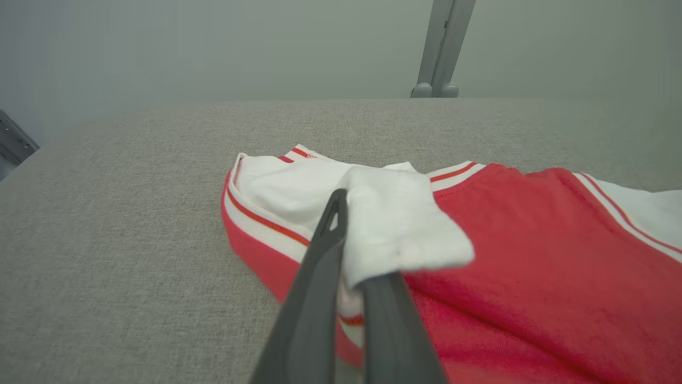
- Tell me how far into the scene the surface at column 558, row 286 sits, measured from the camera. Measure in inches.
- 4.6 inches.
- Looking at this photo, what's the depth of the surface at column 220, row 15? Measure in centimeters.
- 45.6 centimeters from the camera.
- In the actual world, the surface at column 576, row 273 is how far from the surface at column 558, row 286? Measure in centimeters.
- 1.6 centimeters or so.
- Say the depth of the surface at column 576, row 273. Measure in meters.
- The camera is 0.123 meters from the surface at column 576, row 273.
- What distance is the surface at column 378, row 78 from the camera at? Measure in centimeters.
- Around 55.4 centimeters.
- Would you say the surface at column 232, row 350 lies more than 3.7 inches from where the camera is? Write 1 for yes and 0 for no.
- 1
